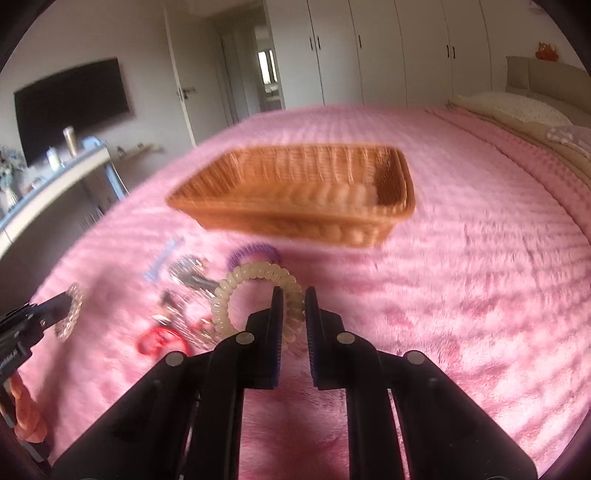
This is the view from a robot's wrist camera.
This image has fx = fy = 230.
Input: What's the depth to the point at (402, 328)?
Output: Its depth is about 0.150 m.
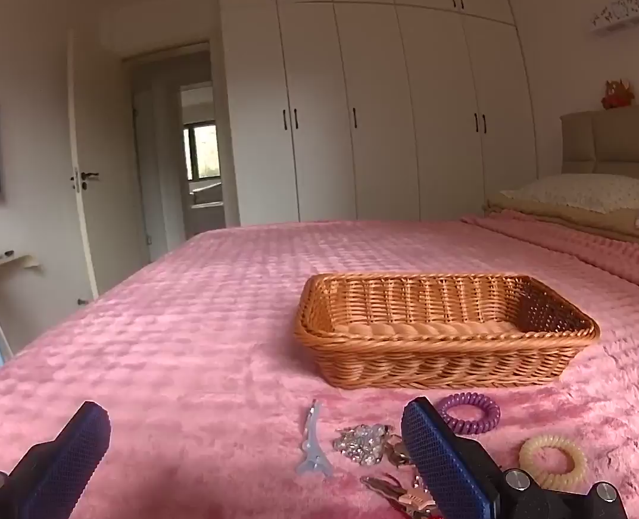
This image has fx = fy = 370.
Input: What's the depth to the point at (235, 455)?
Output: Its depth is about 0.216 m.
